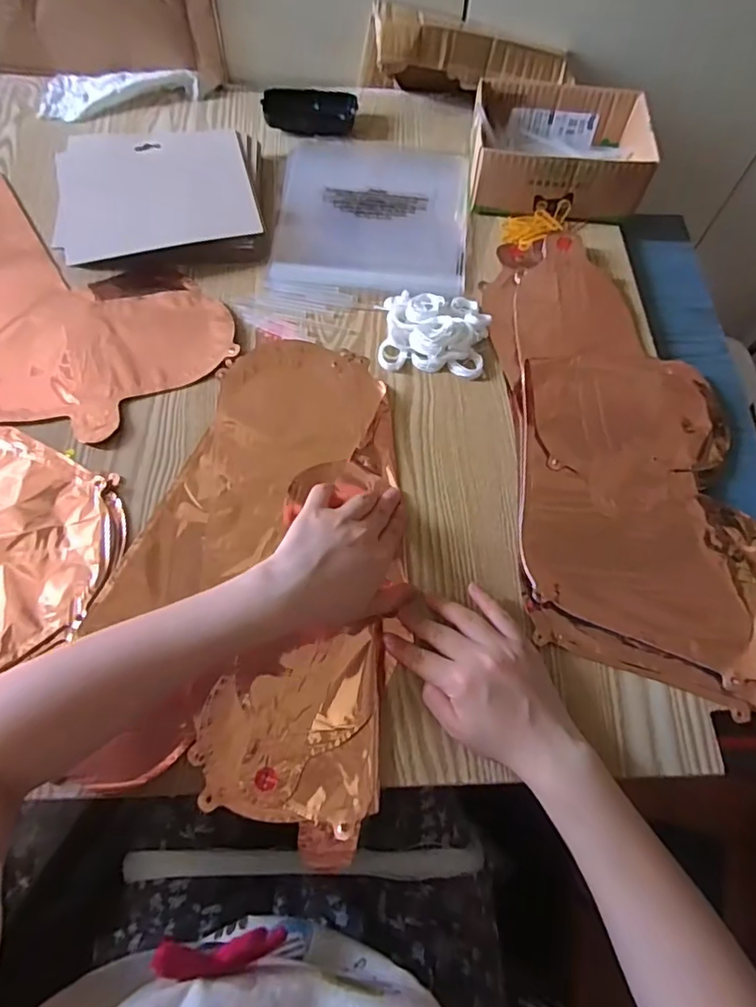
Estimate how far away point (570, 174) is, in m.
0.58
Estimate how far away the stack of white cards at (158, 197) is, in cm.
58.7
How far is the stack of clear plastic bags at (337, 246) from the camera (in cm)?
60.7
